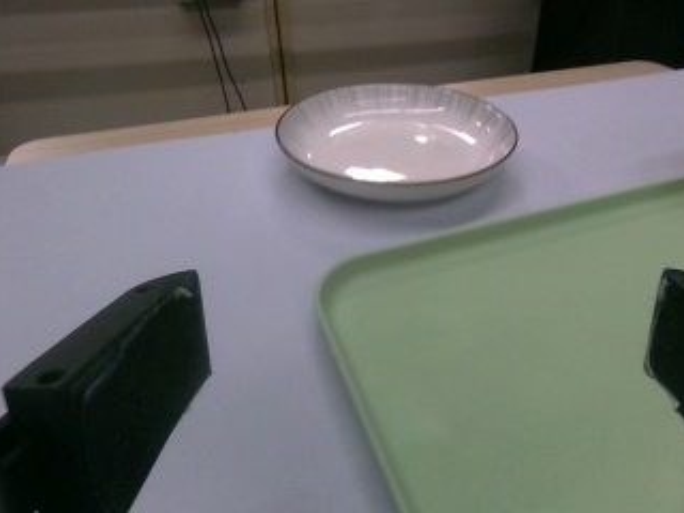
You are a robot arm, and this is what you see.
Operator: I want to know how far the plate located at <396, 133> is from point <184, 385>. No need to be exact.
Robot: About 14in.
Operator: Point <184, 385> vs the tray located at <524, 343>: is the first one nearer the camera? True or false?
Robot: True.
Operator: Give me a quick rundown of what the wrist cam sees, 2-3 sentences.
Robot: A pale green tray with nothing visible on it sits on a light bluish-grey tabletop, with a shallow white dish with a dark rim behind it. Two black gripper fingers show at the left and right edges. Behind the table there's a beige background with a couple of dark cables hanging down.
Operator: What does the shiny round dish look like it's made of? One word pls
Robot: Ceramic
Operator: Say the depth of the plate located at <396, 133>. No need to be exact.
Robot: About 16in.
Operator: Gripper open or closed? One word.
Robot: Open
